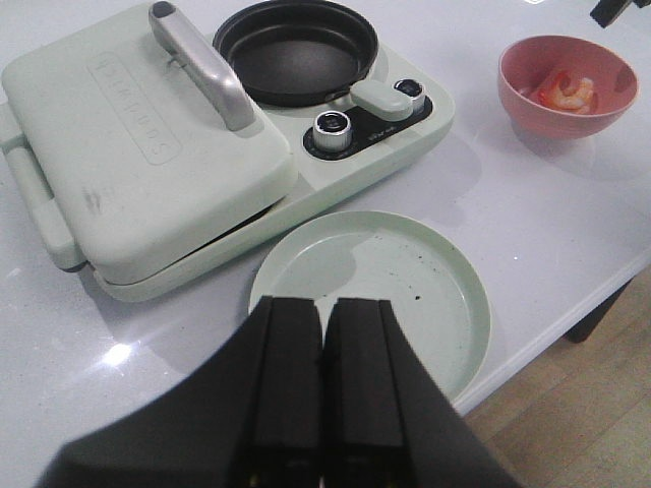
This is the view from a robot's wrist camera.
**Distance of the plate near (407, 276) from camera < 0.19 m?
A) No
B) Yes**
A) No

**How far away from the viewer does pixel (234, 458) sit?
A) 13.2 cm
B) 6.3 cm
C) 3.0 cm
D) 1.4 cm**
B) 6.3 cm

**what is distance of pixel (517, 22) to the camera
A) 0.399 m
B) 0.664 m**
B) 0.664 m

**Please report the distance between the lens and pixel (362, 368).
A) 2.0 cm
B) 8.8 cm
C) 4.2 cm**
B) 8.8 cm

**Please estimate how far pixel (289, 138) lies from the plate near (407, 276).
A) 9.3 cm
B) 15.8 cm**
B) 15.8 cm

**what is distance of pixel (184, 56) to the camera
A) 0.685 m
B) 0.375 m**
B) 0.375 m

